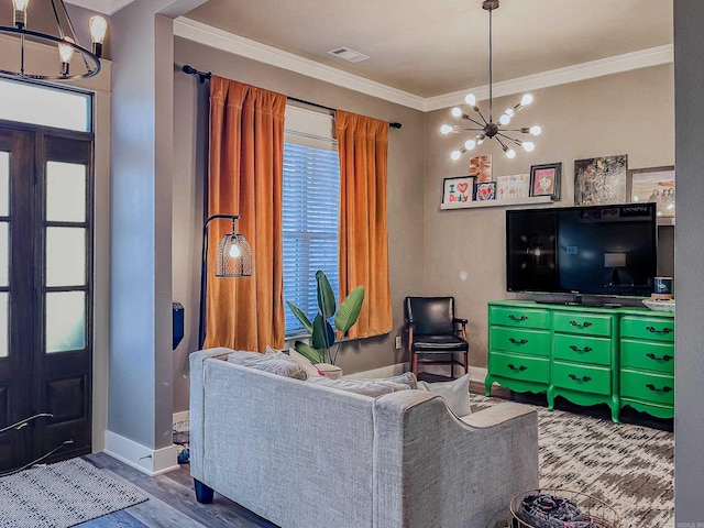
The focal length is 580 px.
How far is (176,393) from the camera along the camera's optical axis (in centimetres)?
409

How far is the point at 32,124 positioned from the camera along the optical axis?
339cm

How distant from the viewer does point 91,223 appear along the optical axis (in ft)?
12.0

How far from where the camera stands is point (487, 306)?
5.44 metres

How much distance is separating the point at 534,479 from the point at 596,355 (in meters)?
2.25

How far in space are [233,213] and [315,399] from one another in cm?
230

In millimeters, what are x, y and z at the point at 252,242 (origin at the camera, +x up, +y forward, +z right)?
(163, 4398, -758)

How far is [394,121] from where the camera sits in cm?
577

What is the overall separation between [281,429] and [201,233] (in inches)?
84.6

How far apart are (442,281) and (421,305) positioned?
43 centimetres

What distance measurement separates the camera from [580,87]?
5.00 m

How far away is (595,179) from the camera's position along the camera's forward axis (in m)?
4.91

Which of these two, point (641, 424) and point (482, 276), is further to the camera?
point (482, 276)

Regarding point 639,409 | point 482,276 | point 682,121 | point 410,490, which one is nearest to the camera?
point 682,121

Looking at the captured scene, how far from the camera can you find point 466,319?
5.81m

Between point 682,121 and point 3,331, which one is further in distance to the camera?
point 3,331

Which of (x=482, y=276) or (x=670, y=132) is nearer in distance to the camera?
(x=670, y=132)

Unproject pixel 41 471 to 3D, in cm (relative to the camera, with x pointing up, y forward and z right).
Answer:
(-120, 335, -180)

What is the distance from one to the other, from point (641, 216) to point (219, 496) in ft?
11.9

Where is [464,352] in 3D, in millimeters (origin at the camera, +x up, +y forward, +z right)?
(-810, 5285, 1032)

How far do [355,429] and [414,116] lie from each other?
4.47 meters

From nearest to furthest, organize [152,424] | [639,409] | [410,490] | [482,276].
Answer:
[410,490] → [152,424] → [639,409] → [482,276]

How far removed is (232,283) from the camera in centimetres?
422
